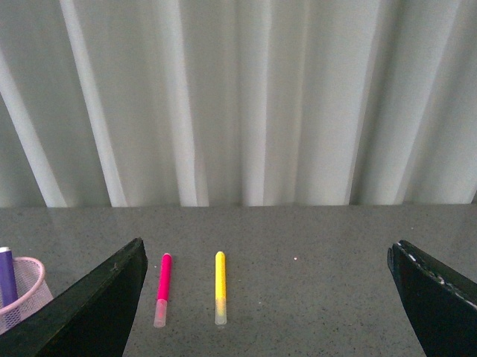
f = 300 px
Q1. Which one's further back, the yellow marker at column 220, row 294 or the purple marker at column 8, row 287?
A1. the yellow marker

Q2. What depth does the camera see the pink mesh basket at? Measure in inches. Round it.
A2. 13 inches

